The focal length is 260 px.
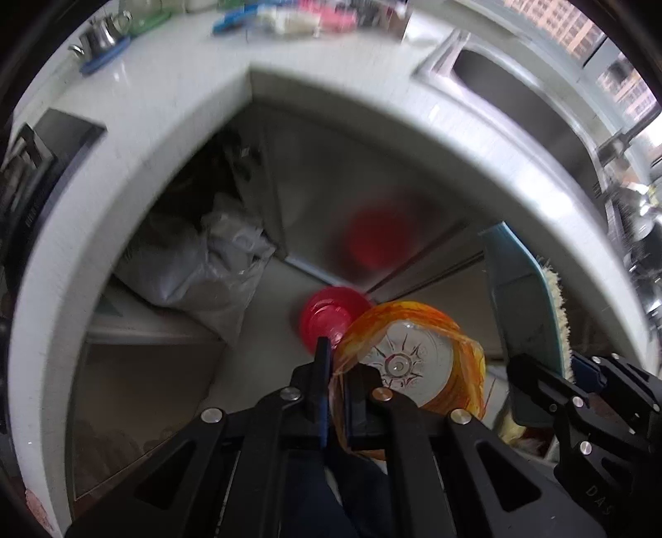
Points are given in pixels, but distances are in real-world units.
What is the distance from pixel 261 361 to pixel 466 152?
0.84m

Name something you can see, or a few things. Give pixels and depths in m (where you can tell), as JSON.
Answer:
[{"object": "red bin", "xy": [331, 319], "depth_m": 0.864}, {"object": "orange plastic cup", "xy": [408, 364]}]

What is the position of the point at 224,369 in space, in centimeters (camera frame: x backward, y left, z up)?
(-79.6, 38.8, -32.5)

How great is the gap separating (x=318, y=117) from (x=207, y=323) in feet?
2.14

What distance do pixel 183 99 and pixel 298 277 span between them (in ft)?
2.52

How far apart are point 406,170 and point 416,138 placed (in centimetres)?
5.4

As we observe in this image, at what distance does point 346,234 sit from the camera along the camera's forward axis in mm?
493

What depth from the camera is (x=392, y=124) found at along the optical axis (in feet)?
0.64

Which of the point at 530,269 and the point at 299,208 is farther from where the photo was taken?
the point at 299,208

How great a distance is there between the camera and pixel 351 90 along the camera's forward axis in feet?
0.58

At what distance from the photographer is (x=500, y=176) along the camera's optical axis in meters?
0.18

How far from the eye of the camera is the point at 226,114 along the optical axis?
0.653 feet

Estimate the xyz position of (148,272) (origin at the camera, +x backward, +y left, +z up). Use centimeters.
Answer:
(-41.9, 38.5, 1.2)

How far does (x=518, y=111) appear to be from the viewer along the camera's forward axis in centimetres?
37.8

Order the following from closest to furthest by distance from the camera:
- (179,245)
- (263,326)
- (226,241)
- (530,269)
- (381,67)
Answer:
(530,269) < (381,67) < (179,245) < (226,241) < (263,326)

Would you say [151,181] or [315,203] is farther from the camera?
[315,203]

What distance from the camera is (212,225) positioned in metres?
0.57

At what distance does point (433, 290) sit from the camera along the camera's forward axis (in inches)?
21.27
